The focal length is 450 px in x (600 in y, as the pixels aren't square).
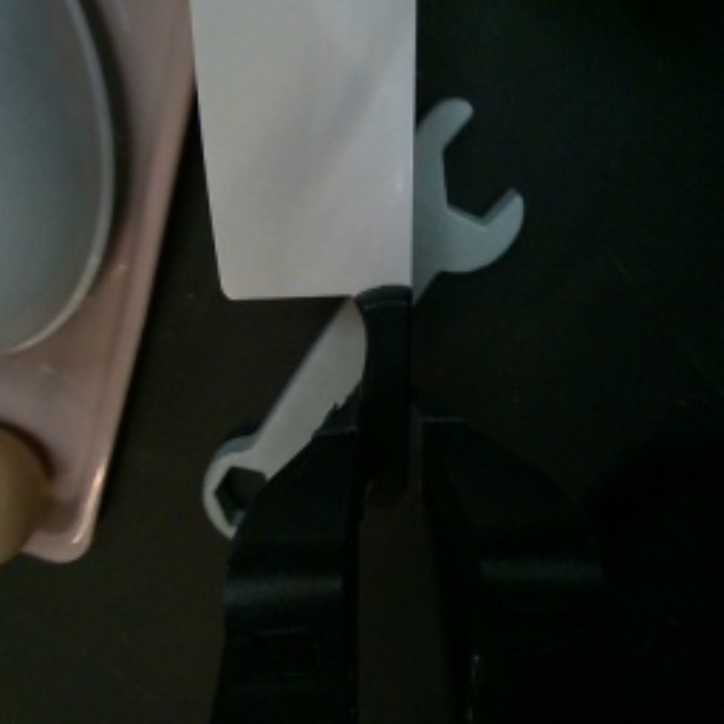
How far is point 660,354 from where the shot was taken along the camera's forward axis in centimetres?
15.5

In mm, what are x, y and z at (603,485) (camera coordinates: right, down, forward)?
(95, 36, 173)

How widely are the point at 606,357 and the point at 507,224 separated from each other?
2.10 inches

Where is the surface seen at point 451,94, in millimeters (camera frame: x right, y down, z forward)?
(27, -62, 135)

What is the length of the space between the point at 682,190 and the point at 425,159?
8.2cm

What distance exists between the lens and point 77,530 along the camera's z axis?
194 mm

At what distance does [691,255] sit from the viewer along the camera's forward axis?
145 mm

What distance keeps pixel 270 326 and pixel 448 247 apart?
0.068 meters

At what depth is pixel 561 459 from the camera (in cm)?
17.0

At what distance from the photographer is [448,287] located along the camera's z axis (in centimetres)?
15.3

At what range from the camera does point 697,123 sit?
0.436 feet

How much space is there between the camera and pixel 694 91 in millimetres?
130

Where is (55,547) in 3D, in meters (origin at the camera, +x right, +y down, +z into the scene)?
(-0.137, 0.062, 0.197)

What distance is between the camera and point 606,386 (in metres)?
0.160

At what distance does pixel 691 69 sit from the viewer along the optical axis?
0.129 metres
